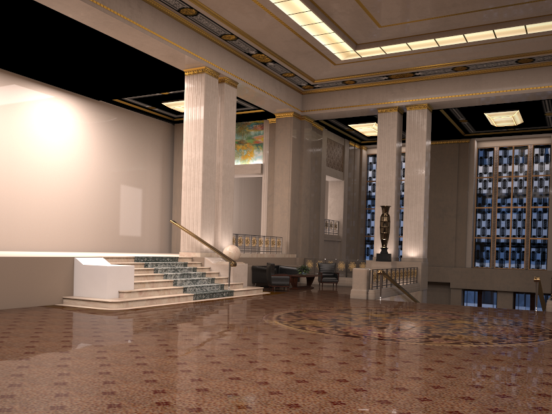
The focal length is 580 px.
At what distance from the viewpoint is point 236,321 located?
9644 millimetres

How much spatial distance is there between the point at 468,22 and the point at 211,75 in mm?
7131

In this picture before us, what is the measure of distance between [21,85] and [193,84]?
5.51 meters

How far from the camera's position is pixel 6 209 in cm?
1717

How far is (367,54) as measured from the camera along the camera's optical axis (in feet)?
60.3

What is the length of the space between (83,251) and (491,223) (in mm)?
17340

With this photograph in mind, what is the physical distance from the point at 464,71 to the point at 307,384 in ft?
54.5

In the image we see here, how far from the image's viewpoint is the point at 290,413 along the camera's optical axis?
425 cm

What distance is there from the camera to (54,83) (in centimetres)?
1870

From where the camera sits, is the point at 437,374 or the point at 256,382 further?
the point at 437,374

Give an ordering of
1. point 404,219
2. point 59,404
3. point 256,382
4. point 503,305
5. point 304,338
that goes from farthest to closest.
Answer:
point 503,305
point 404,219
point 304,338
point 256,382
point 59,404

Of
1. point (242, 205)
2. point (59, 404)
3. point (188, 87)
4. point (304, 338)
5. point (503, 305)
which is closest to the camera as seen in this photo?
point (59, 404)

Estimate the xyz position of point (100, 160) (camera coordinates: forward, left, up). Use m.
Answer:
(20.71, 6.28, 1.67)

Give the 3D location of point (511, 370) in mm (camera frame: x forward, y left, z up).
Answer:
(6186, -2534, -1764)

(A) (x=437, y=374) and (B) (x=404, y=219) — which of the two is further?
(B) (x=404, y=219)

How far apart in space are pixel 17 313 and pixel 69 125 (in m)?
10.9

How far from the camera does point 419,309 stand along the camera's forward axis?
1283 centimetres

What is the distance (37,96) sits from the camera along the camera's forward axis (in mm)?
18356

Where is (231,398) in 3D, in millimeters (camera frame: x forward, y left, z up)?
(4623, 362, -1568)

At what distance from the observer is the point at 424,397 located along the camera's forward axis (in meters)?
4.87

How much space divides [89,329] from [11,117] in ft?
37.9

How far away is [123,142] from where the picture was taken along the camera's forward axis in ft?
71.5

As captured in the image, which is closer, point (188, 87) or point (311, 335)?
point (311, 335)
